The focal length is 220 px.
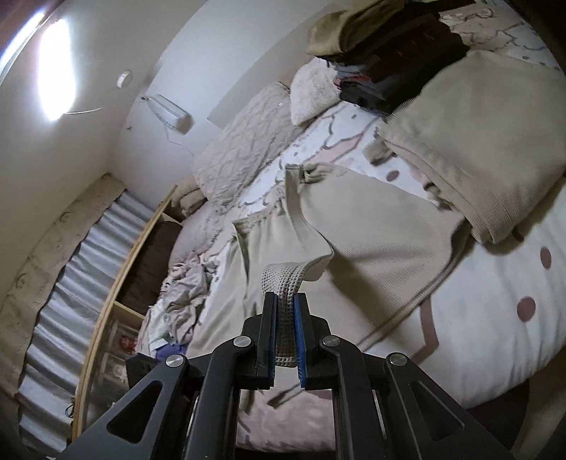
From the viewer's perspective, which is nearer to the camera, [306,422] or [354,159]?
[306,422]

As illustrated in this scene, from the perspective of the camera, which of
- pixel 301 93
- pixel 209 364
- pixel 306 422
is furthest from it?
pixel 301 93

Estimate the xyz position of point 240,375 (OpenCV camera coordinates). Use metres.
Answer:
(-0.016, 0.046, 0.065)

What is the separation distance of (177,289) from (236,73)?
121.1 centimetres

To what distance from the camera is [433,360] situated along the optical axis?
12.6 centimetres

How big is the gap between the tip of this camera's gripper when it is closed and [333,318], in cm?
14.3

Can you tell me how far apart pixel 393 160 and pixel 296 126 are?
625mm

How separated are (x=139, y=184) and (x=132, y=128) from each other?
18.28 inches

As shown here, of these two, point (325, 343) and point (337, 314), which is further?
point (337, 314)

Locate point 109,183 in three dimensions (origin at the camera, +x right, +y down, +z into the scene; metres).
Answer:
(-1.388, -0.471, 1.259)

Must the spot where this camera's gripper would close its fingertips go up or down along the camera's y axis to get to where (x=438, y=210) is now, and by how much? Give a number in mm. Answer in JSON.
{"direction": "up", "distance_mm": 74}

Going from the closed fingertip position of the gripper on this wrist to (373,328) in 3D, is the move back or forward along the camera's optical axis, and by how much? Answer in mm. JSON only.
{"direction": "forward", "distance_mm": 67}

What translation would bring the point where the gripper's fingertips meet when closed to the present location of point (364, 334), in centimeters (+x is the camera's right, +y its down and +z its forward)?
(8.1, 5.8, 7.1)

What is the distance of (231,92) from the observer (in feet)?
3.473

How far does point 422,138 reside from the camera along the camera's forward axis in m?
0.209

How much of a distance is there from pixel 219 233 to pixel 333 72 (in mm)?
808

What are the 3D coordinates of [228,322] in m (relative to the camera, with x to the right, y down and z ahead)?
(-0.126, 0.179, 0.456)

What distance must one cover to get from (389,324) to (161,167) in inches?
65.50

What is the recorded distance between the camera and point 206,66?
36.50 inches

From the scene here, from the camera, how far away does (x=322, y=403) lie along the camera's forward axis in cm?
18.4

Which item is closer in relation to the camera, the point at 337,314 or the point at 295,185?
the point at 337,314

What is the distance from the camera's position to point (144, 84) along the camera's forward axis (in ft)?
2.995

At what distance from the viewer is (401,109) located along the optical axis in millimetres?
263

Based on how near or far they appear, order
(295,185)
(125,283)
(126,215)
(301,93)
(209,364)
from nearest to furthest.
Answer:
(209,364) → (295,185) → (301,93) → (125,283) → (126,215)

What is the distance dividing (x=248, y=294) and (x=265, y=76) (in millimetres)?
1224

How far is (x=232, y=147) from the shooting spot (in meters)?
0.984

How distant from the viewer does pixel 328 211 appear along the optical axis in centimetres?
38.2
